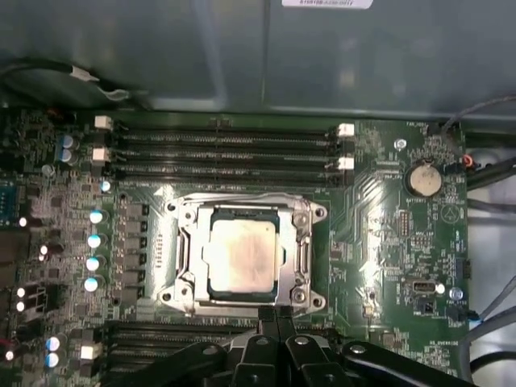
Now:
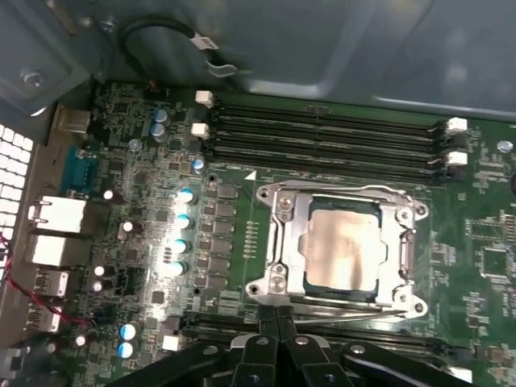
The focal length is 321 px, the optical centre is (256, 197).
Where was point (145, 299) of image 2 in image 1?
[70, 312]
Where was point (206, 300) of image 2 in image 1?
[125, 309]
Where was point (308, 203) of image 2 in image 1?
[209, 215]
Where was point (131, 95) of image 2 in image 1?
[41, 121]
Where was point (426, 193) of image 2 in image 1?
[325, 195]
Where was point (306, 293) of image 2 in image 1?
[211, 298]
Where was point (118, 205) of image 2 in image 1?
[38, 229]
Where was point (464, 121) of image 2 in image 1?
[352, 126]
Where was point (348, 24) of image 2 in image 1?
[205, 55]
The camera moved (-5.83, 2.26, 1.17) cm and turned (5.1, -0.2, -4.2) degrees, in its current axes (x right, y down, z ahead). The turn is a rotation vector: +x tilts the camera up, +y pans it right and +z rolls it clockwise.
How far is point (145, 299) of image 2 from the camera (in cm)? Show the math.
In image 1: (70, 312)
Lens distortion: small
With the camera's turn undone = (70, 312) rotated by (-5.1, 0.2, 4.2) degrees = (56, 330)
Parallax in x = 56 − 145 = -89 px
Pixels from centre = 56 − 256 = -200 px
Depth = (focal length × move right − pixels from centre × move ahead) / parallax = (321 × (-5.83) − (-200) × 1.17) / (-89) = (-1871.43 − (-234)) / (-89) = -1637.43 / (-89) = 18.4 cm
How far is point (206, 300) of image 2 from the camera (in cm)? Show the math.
In image 1: (125, 309)
Lens distortion: small
With the camera's turn undone = (125, 309) rotated by (-5.1, 0.2, 4.2) degrees = (113, 332)
Parallax in x = 113 − 206 = -93 px
Pixels from centre = 113 − 256 = -143 px
Depth = (focal length × move right − pixels from centre × move ahead) / parallax = (321 × (-5.83) − (-143) × 1.17) / (-93) = (-1871.43 − (-167.31)) / (-93) = -1704.12 / (-93) = 18.3 cm
